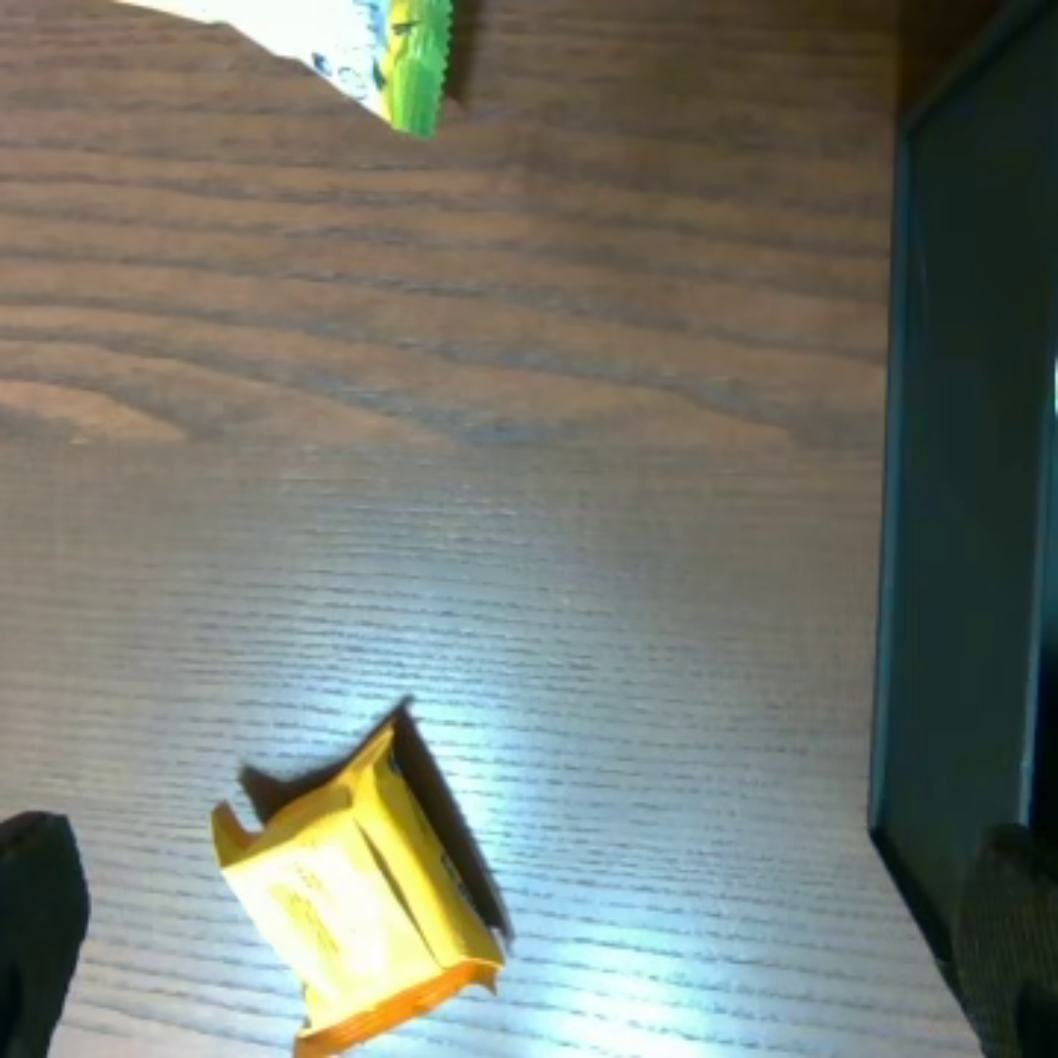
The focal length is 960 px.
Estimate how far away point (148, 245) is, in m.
0.25
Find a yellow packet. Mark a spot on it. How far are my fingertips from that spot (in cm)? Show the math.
Where the fingertips would meet: at (503, 866), depth ~ 9.5 cm
Yellow packet: at (345, 883), depth ~ 24.2 cm
Ahead = object depth - fingertip depth = 24.2 - 9.5 = 14.7 cm
Right of the fingertips ~ -4.2 cm
Down from the fingertips ~ 5.6 cm
Straight-line distance = sqrt(ahead**2 + right**2 + down**2) = sqrt(14.7**2 + (-4.2)**2 + 5.6**2) = 16.3 cm
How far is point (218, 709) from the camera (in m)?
0.27
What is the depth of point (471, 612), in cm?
25.7
